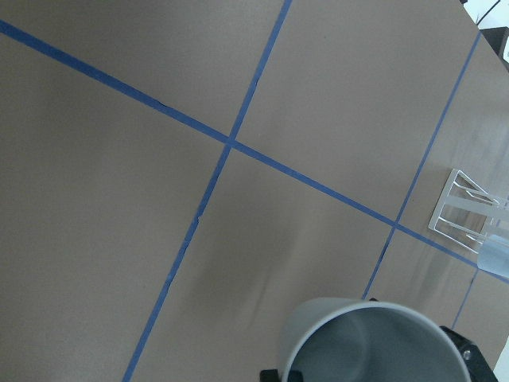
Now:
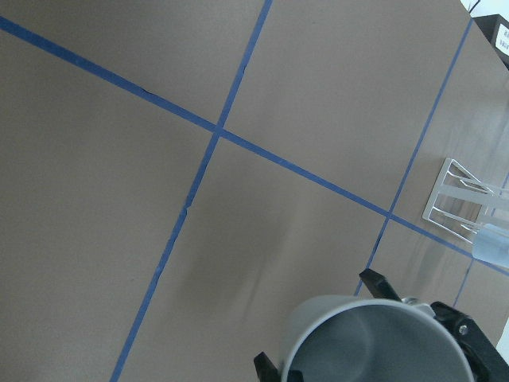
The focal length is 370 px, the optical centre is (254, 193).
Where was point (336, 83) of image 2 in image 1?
[345, 95]
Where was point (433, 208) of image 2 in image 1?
[439, 219]
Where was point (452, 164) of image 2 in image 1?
[459, 175]
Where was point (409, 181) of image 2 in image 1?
[416, 192]
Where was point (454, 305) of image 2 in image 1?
[458, 316]
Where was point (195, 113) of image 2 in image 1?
[208, 125]
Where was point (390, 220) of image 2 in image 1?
[396, 230]
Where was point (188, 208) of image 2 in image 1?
[199, 217]
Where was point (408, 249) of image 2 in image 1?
[413, 258]
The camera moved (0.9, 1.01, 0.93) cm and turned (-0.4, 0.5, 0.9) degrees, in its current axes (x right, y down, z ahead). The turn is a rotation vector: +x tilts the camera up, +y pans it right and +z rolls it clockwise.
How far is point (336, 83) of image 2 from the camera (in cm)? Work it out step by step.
Match in image 1: (345, 95)
Lens distortion: small
Without the rotation = (345, 95) rotated by (0.4, -0.5, -0.9) degrees = (340, 91)
Shift in y = 91 - 83 = 8 px, too small to triangulate
Depth by eye ~ 53.8 cm
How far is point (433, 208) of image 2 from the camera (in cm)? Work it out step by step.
Match in image 1: (439, 219)
Lens distortion: small
Without the rotation = (439, 219) rotated by (0.4, -0.5, -0.9) degrees = (435, 213)
Shift in y = 213 - 208 = 5 px, too small to triangulate
Depth by eye ~ 76.1 cm
